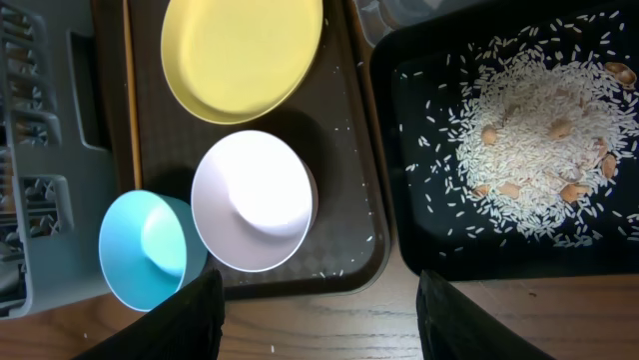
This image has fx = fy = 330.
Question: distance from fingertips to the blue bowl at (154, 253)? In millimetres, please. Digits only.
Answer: 333

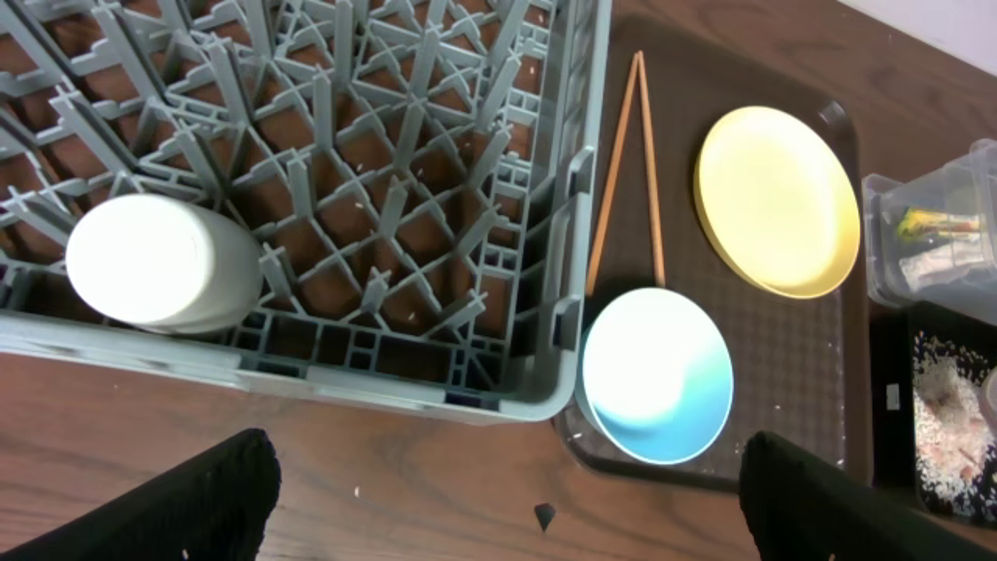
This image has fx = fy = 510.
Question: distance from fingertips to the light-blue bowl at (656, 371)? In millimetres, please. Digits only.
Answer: 321

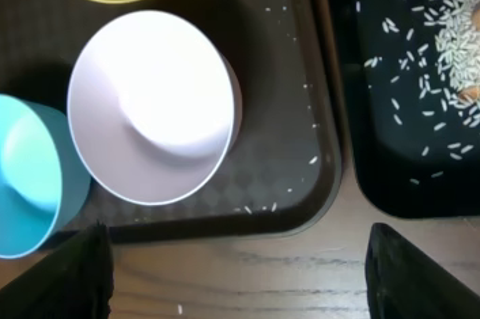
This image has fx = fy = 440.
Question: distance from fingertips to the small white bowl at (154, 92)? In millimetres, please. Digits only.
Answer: 230

